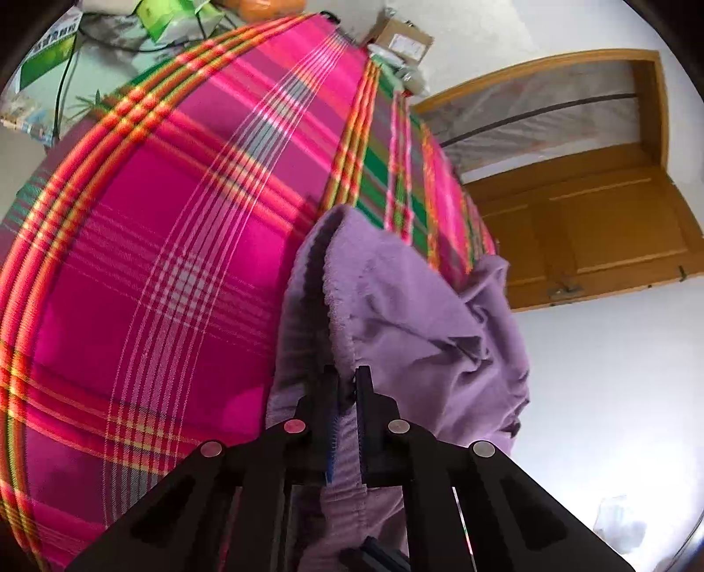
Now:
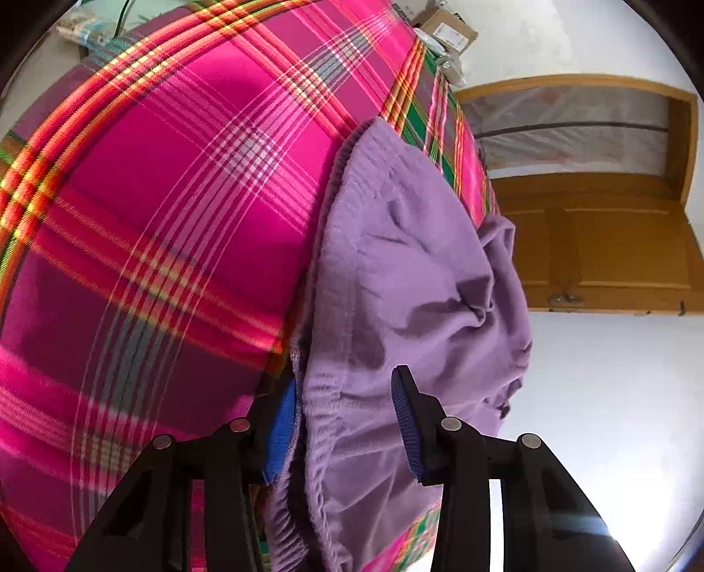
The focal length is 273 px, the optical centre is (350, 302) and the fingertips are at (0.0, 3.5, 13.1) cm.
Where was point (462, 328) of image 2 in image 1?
[461, 373]
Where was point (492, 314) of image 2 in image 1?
[488, 359]
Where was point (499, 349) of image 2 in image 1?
[499, 382]
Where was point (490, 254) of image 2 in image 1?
[483, 299]
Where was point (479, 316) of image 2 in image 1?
[476, 362]
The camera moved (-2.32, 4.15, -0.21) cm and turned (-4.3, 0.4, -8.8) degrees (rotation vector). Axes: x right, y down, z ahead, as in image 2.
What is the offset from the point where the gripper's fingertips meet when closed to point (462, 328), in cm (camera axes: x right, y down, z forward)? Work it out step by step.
Match in image 1: (461, 373)
Lens distortion: too large to triangulate
Estimated depth: about 23.6 cm
Right of the camera: about 10.3 cm
Down from the camera: about 2.3 cm
Offset = (right, down, depth) - fingertips = (10.3, 2.3, 23.6) - (0.0, 3.5, 13.1) = (10.3, -1.2, 10.5) cm
Between the fingers? no
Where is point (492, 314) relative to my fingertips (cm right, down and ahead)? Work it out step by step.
Match in image 1: (488, 359)
Lens distortion: too large to triangulate
Estimated depth: about 25.7 cm
Right of the camera: about 14.7 cm
Down from the camera: about 1.2 cm
Offset = (right, down, depth) - fingertips = (14.7, 1.2, 25.7) - (0.0, 3.5, 13.1) = (14.7, -2.3, 12.6) cm
Between the fingers? no
